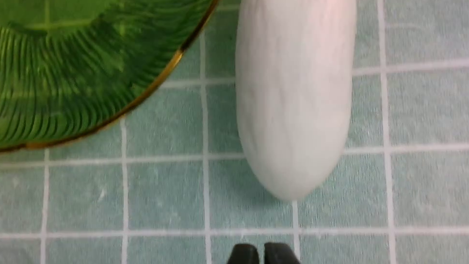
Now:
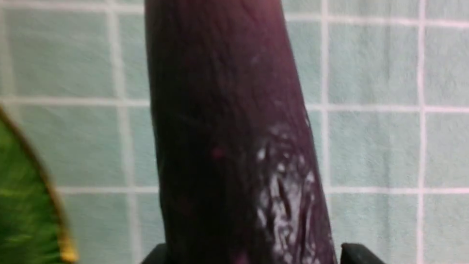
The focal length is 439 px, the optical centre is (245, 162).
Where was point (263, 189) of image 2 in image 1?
moved
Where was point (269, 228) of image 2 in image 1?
moved
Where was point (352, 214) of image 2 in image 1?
out of view
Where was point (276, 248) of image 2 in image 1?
moved
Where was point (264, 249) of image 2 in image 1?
moved
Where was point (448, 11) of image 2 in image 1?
out of view
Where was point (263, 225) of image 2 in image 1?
moved
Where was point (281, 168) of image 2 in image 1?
moved
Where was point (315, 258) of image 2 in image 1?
moved
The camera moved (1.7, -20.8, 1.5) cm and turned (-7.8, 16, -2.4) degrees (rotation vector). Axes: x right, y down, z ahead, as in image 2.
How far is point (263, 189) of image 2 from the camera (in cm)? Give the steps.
In image 1: it moved, so can't triangulate
Depth ~ 8.2 cm
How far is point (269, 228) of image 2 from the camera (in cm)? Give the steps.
In image 1: it moved, so can't triangulate
Depth ~ 8.1 cm
